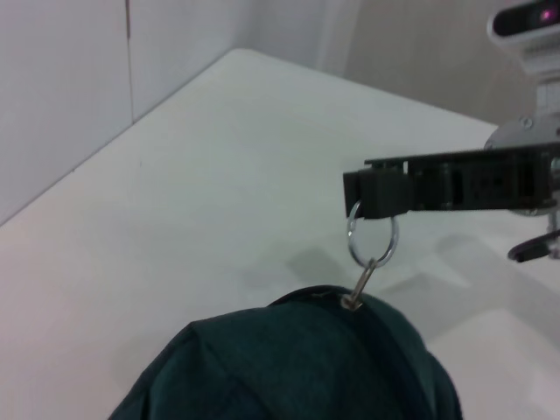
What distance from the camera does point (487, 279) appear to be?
498 millimetres

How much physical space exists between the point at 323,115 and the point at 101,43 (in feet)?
0.99

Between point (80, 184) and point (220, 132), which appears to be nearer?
point (80, 184)

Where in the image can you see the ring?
(372, 241)

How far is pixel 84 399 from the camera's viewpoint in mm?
359

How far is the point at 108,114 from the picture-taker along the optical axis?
0.53 metres

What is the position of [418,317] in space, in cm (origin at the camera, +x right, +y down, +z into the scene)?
(12.2, 8.9, 45.3)

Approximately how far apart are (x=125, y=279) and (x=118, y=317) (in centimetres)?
3.8

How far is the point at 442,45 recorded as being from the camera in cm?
108.7

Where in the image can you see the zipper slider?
[352,300]

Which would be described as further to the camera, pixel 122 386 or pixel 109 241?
pixel 109 241

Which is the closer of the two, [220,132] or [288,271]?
[288,271]

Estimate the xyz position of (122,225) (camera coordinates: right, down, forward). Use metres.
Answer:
(-0.137, 0.012, 0.485)

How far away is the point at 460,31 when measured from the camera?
41.95 inches

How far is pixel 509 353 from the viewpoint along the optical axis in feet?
1.43

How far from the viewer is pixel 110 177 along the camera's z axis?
0.53 meters

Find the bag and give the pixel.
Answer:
[297,368]

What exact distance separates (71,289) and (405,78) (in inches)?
35.50

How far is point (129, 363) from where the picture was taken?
0.38m

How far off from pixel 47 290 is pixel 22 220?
8.5cm
